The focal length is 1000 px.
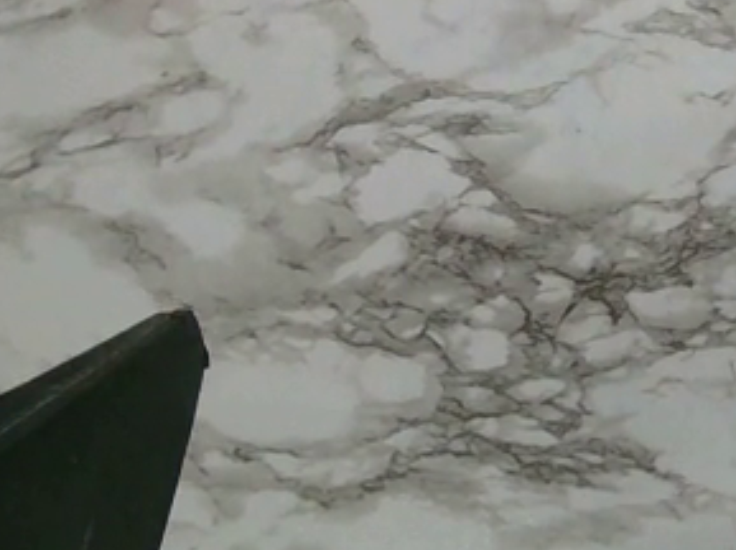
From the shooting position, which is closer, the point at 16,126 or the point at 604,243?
the point at 604,243

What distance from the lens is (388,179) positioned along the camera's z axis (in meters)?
0.517

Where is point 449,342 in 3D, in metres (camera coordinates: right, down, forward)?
(0.039, 0.032, 0.474)

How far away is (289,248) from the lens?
0.507 meters

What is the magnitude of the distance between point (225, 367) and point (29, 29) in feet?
0.801

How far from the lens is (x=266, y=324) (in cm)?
49.0

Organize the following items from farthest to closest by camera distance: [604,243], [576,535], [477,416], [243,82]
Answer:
[243,82]
[604,243]
[477,416]
[576,535]

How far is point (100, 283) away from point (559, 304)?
22.4 cm

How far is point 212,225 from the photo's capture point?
518 mm

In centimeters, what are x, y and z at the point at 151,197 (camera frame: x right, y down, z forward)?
(-10.9, -4.0, 52.9)

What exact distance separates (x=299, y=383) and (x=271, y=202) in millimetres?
99

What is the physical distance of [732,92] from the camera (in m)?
0.515

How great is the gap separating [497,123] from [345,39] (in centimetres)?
10.3

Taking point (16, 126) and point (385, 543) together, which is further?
point (16, 126)

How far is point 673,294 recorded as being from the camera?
471 millimetres

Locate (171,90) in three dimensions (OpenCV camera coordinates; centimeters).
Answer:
(-10.5, -10.1, 55.7)

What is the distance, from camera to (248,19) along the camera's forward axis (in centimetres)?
57.3

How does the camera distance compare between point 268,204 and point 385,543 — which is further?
point 268,204

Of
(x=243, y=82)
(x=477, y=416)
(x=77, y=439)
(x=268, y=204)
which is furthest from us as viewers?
(x=243, y=82)

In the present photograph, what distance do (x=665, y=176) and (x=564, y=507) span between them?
7.01 inches

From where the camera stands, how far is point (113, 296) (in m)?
0.506

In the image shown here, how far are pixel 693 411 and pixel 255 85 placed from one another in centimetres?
28.8

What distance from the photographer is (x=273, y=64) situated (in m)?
0.558
